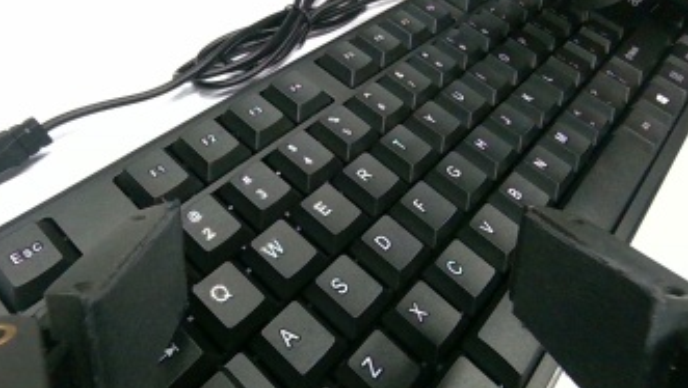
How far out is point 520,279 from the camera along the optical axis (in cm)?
9.0

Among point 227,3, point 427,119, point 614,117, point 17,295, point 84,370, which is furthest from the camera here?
point 227,3

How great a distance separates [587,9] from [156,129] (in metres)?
0.210

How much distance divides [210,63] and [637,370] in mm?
160

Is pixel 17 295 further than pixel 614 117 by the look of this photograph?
No

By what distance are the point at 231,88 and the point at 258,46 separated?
0.030 m

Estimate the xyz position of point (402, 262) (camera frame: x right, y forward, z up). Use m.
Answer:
(0.016, 0.125, -0.019)

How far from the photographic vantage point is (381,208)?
0.138 m

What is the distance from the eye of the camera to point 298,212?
0.129 m

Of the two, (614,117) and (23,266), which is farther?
(614,117)

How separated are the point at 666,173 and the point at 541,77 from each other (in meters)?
0.058

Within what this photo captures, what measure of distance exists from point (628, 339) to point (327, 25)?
18.3cm

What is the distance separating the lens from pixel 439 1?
0.217 metres

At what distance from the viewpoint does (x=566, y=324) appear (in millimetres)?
79

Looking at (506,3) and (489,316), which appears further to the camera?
(506,3)

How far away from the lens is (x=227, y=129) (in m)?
0.146

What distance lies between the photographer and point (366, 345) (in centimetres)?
10.9

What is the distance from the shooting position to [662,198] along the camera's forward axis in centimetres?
18.7

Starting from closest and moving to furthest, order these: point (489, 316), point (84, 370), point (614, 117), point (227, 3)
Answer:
point (84, 370) → point (489, 316) → point (614, 117) → point (227, 3)

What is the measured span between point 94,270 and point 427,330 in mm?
81

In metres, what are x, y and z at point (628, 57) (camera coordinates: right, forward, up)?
(0.130, 0.217, 0.063)

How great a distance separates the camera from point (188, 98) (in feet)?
0.569

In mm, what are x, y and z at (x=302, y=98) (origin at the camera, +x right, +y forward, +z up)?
(-14, 153, 32)
